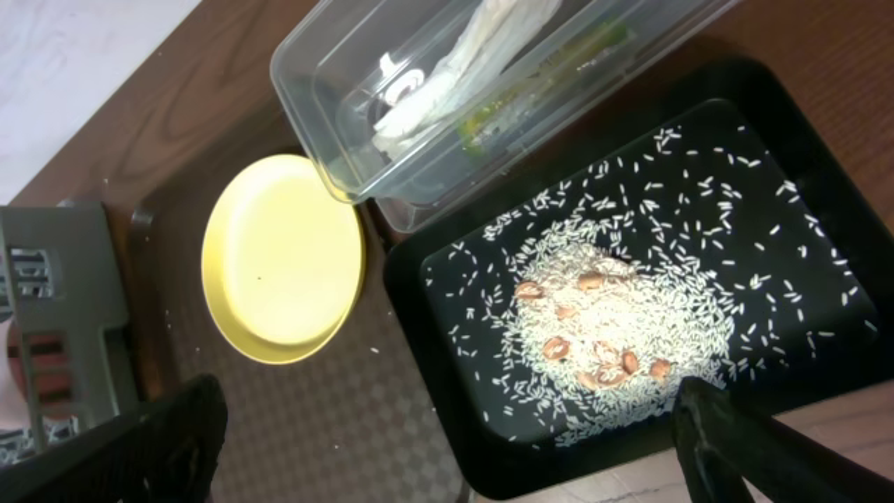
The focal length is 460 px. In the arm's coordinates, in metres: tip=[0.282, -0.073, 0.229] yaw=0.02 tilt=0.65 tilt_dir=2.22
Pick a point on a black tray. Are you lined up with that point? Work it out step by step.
Black tray: pixel (734, 91)
Spot straight below the gripper: (585, 328)
Error right in the image: about 0.093 m
Error up in the image: about 0.147 m
Image right, in the arm's axes = (cos(yaw), sin(yaw)) = (cos(0.02), sin(0.02)) = (1.000, 0.020)
Image up, in the arm's axes = (-sin(yaw), cos(yaw)) = (-0.020, 1.000)
Move = error right * image right + error up * image up = 0.093 * (1.000, 0.020) + 0.147 * (-0.020, 1.000) = (0.090, 0.149) m
New position = tip + move = (0.282, -0.073) + (0.090, 0.149) = (0.372, 0.076) m
Distance to move = sqrt(0.090^2 + 0.149^2) = 0.174 m
Lined up (within 0.02 m)? 0.174 >= 0.02, so no
